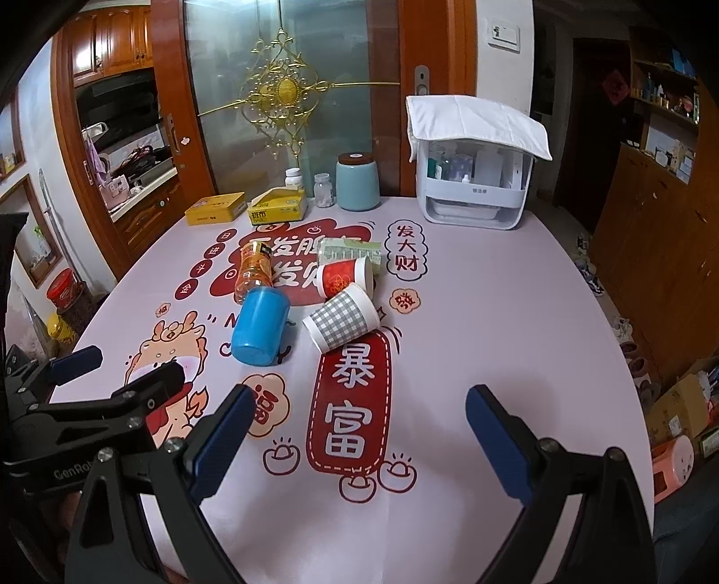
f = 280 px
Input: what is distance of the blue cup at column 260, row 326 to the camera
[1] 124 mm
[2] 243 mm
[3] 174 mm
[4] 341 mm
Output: 4
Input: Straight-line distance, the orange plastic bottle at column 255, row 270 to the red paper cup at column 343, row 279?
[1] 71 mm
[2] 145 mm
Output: 2
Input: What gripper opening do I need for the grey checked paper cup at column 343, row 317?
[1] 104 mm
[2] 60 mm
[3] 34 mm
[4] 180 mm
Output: 2
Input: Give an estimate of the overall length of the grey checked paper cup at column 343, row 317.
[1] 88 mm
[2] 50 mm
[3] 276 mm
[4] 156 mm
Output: 1
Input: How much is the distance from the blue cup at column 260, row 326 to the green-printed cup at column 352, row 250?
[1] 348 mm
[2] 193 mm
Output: 2
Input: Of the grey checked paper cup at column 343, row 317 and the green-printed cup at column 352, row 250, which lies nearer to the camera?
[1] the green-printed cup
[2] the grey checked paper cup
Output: 2
